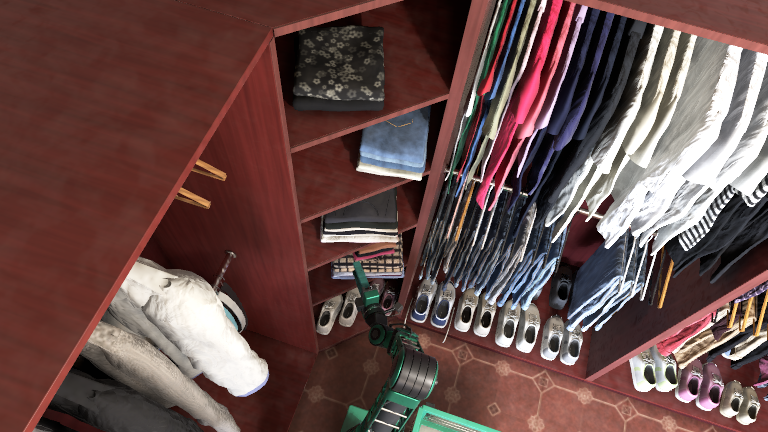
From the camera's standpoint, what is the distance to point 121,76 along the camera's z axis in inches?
34.39

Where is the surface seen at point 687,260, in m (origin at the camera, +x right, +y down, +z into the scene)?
(0.970, 0.142, 1.773)

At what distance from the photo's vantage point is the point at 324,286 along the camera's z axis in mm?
2171

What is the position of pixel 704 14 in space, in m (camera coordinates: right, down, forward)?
(0.597, -0.375, 1.034)

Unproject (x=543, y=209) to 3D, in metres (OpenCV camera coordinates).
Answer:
(0.514, -0.021, 1.788)

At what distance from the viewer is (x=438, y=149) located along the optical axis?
1561 millimetres

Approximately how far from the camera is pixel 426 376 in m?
1.328

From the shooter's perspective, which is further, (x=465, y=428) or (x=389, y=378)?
(x=465, y=428)

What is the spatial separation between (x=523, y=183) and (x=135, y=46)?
195.3cm

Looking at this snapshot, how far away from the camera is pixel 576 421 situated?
2.701m

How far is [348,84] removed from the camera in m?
1.261

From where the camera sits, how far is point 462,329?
9.105ft

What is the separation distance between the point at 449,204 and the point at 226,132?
1.106 m

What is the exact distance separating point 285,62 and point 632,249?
1.469 metres

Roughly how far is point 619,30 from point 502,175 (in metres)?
0.581

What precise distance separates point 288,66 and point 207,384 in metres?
1.787

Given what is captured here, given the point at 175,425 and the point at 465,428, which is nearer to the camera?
the point at 175,425

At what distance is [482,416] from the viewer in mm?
2685

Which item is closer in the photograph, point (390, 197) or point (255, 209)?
point (255, 209)

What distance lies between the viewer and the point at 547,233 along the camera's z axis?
2198 mm

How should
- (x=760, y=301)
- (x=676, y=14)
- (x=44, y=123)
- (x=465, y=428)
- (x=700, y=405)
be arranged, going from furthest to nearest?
(x=700, y=405)
(x=760, y=301)
(x=465, y=428)
(x=676, y=14)
(x=44, y=123)

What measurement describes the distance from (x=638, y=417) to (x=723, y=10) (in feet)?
7.423

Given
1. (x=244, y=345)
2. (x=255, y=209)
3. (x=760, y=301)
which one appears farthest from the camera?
(x=760, y=301)
